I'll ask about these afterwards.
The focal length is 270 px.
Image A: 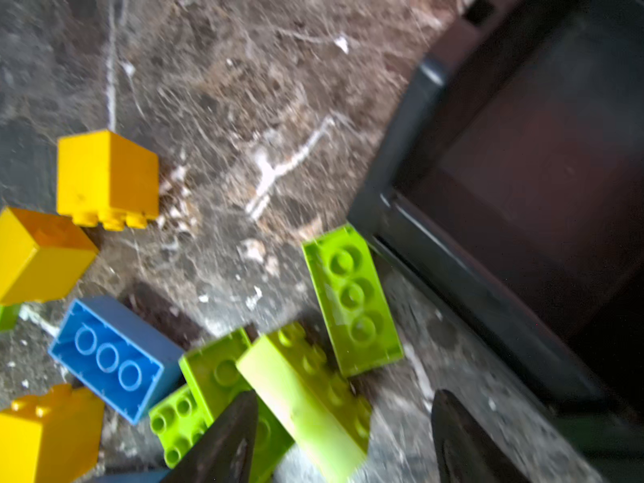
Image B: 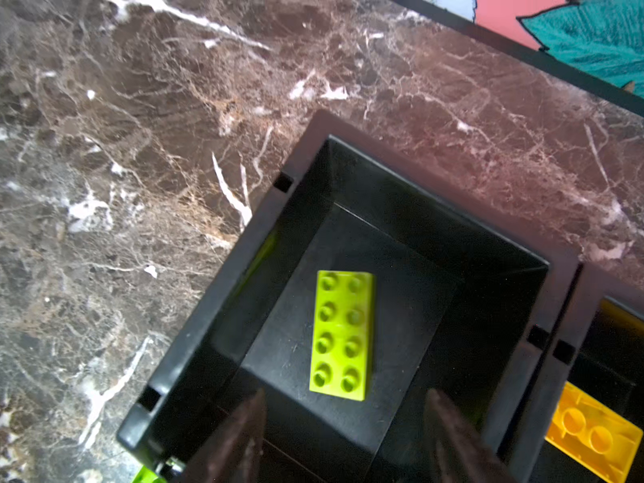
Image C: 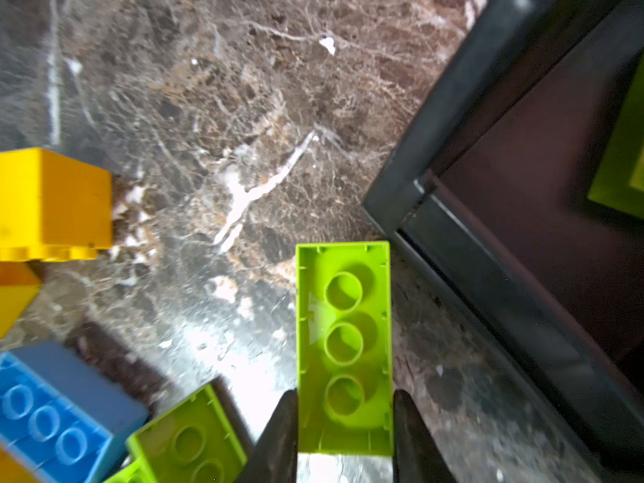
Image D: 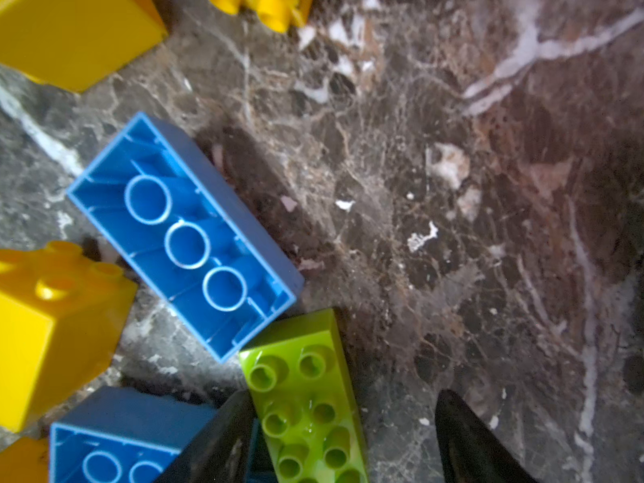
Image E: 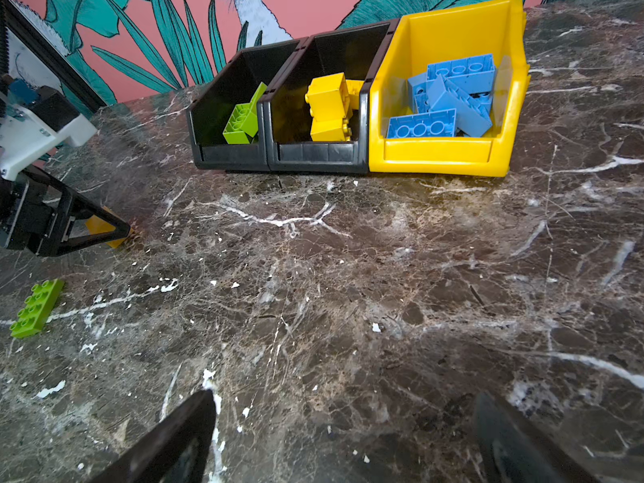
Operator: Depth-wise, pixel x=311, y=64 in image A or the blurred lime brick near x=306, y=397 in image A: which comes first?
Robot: blurred lime brick near x=306, y=397 in image A
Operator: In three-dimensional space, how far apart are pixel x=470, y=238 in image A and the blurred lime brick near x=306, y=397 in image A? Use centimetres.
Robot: 10
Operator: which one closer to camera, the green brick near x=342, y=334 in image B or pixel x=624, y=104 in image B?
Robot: green brick near x=342, y=334 in image B
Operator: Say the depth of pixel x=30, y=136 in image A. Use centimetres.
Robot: 20
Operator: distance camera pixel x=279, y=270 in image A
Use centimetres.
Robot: 15
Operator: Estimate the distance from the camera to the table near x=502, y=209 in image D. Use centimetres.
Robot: 9
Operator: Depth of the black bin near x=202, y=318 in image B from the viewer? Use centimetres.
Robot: 10
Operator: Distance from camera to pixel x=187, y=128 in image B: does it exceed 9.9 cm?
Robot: yep
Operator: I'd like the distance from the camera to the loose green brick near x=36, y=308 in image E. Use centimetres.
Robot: 34
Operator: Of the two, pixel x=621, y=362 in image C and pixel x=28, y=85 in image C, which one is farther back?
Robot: pixel x=28, y=85 in image C
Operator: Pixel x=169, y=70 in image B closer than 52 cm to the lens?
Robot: yep
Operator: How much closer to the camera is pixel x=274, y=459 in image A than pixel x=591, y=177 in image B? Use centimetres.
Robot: 5
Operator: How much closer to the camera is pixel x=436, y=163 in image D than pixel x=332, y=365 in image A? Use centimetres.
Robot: 4
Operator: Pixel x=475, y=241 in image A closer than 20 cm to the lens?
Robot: yep
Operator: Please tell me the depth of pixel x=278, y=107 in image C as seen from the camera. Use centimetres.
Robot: 14
